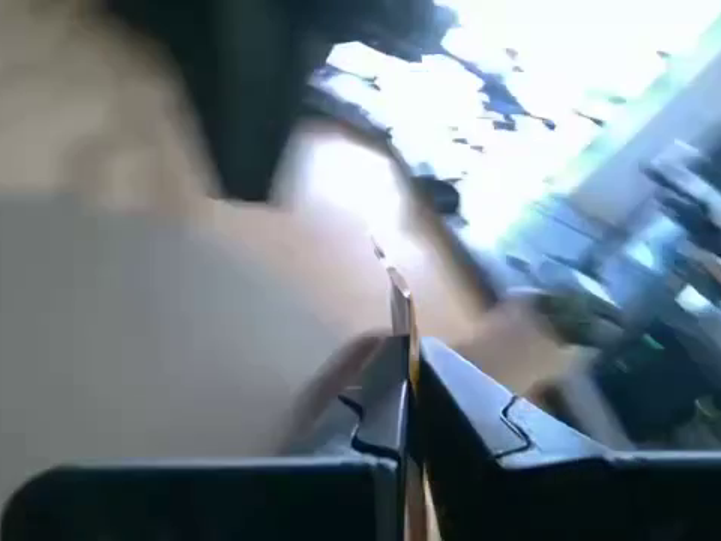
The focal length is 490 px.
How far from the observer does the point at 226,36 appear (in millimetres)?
123

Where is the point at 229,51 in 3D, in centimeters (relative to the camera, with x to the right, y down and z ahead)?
(-3.3, -5.6, 12.4)

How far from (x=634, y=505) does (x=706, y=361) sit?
3.009m

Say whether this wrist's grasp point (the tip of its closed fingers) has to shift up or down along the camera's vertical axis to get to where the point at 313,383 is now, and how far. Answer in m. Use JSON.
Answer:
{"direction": "down", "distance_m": 0.052}

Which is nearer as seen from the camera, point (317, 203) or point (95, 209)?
point (95, 209)

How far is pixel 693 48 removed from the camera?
3.033 meters

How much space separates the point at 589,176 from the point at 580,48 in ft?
3.055

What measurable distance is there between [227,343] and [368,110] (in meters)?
0.551

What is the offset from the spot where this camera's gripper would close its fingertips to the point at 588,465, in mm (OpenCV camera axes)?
(5, -3, -71)

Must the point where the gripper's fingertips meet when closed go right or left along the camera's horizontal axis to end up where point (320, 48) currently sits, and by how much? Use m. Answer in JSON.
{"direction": "left", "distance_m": 0.024}

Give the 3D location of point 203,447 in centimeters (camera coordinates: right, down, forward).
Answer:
(-7.5, 8.4, 23.2)

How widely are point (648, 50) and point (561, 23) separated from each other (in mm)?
649

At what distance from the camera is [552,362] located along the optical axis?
0.399 metres

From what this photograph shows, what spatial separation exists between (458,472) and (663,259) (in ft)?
12.417

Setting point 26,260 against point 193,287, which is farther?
point 193,287

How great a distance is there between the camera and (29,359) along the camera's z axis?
0.213m

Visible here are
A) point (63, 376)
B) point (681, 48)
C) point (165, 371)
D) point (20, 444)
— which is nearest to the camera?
point (20, 444)

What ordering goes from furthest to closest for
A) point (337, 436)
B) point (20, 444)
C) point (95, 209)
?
point (95, 209)
point (20, 444)
point (337, 436)

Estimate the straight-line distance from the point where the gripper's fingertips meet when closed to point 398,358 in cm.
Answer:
1.9

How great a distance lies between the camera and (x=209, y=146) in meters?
0.135

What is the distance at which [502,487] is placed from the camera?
55 millimetres

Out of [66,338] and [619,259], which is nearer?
[66,338]

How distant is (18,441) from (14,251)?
0.101 m

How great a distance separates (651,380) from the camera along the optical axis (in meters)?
2.592

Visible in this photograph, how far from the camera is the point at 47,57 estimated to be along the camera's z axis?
0.366 m

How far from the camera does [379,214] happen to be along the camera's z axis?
0.525 m

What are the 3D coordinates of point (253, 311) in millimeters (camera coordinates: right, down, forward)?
(-69, 27, 313)
